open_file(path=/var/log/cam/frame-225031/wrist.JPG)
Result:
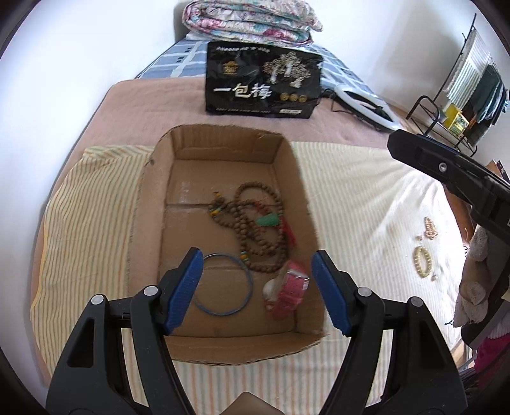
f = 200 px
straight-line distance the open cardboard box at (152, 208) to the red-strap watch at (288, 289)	166 millimetres
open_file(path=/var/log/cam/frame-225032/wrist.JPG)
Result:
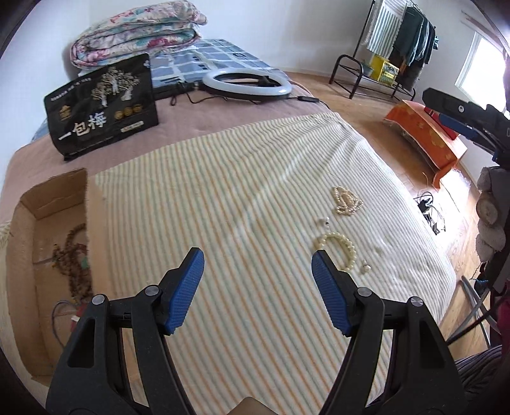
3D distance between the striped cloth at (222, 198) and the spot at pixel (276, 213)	74 millimetres
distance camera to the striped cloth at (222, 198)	259 millimetres
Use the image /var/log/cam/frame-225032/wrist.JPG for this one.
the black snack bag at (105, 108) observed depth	254 millimetres
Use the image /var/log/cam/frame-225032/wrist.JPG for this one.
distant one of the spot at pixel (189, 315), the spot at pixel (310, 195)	the spot at pixel (310, 195)
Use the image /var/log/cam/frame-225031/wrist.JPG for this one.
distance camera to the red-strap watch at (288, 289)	155 millimetres
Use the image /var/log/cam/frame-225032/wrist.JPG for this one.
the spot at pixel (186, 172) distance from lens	275 millimetres
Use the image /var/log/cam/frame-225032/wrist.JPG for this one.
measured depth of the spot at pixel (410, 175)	978 millimetres
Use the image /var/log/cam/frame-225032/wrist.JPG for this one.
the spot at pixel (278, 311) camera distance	188 millimetres
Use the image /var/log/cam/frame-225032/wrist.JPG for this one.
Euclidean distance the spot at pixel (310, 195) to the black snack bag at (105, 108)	397 millimetres
